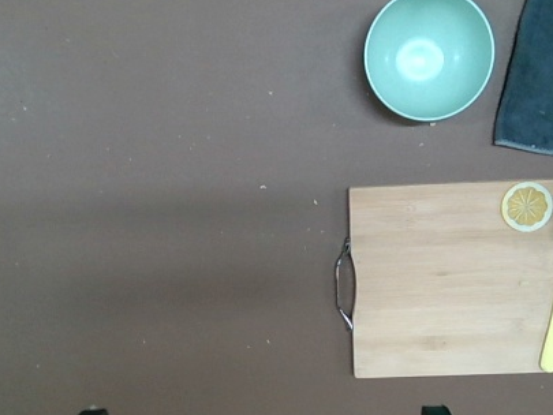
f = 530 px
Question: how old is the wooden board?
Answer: Can't tell the board's age from a photo.

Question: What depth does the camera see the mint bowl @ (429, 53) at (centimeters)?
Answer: 57.5 cm

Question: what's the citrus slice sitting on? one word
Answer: Board

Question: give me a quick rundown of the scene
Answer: A brown surface with small pale specks scattered on it, mostly empty on the left. On the right there's a light wooden cutting board with a metal handle, holding a citrus slice and part of a yellow object cut off by the frame. Above it are an empty mint-green bowl and a dark blue cloth in the corner.

